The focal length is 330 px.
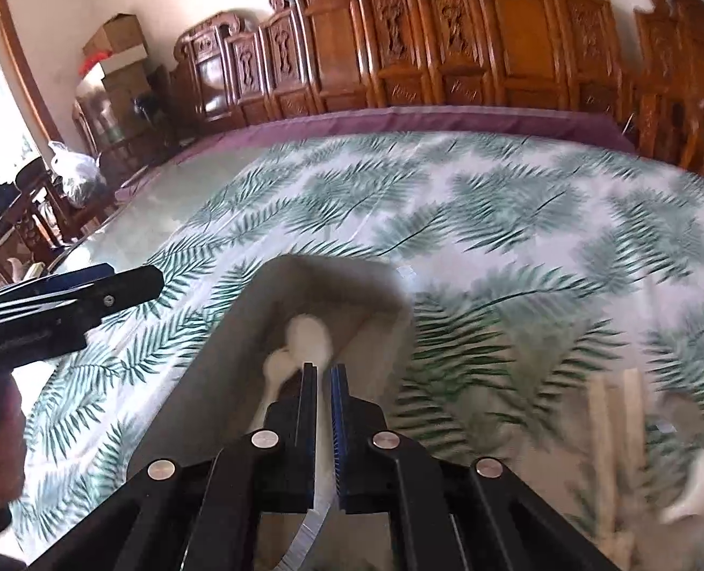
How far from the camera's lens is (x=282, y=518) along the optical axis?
16.0cm

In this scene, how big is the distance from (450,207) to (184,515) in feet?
1.175

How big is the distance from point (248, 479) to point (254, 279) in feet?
0.635

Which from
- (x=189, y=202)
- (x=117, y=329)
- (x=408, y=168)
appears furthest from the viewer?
(x=189, y=202)

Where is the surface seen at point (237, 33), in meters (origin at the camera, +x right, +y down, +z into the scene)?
(-0.492, -1.177, 1.135)

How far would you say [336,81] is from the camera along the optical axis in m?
1.122

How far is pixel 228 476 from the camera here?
0.201 ft

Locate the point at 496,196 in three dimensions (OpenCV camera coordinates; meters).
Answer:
(0.169, -0.103, 0.349)

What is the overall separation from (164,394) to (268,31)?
1.483m

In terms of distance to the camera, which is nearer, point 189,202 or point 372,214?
point 372,214

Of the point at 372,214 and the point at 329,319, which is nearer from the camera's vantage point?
the point at 329,319

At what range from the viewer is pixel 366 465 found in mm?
74

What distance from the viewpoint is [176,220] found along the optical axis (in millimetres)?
504

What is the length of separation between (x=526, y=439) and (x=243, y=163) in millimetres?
659

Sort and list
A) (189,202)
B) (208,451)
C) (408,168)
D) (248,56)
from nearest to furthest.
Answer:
1. (208,451)
2. (408,168)
3. (189,202)
4. (248,56)

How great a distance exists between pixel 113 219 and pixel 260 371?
26.96 inches

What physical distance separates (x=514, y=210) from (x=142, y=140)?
5.866ft

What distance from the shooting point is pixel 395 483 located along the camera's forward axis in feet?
0.217

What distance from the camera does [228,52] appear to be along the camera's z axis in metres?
1.213

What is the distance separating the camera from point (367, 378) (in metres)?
0.221

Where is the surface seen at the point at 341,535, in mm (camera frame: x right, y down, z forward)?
(-2, 140, 148)

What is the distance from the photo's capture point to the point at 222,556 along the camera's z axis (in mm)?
41
